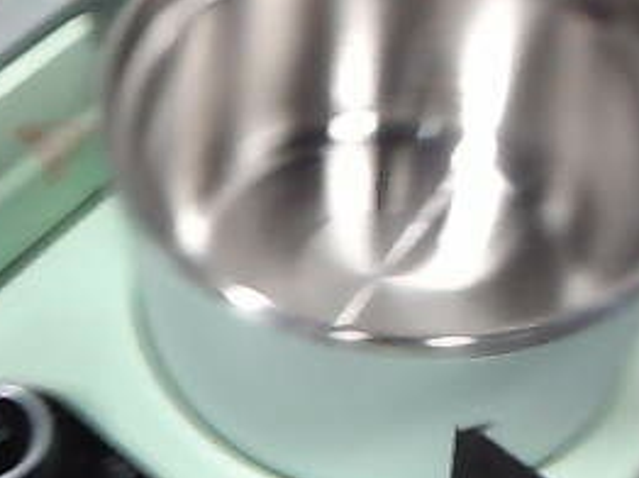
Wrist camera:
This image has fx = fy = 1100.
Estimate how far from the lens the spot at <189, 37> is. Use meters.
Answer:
It's about 0.319 meters away.
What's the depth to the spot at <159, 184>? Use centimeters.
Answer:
I'd say 30.1 centimeters.
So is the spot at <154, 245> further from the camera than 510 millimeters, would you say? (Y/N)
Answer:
N
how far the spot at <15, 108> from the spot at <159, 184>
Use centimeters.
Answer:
Roughly 7.2 centimeters.
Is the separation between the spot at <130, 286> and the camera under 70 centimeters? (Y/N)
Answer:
Y
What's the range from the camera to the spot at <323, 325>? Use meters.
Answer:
It's roughly 0.242 meters from the lens.
